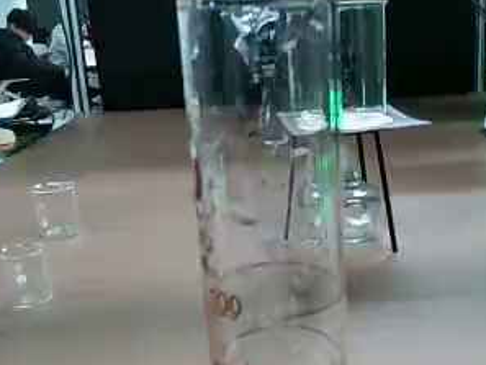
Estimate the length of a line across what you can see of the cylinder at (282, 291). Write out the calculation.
Physical size ≈ 3.0 cm
Edge pixels: (203, 295), (343, 288)
Size in the image = √((343 − 203)² + (295 − 288)²) = 140 px
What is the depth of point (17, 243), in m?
0.726
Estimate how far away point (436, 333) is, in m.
0.482
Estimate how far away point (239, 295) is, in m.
0.129
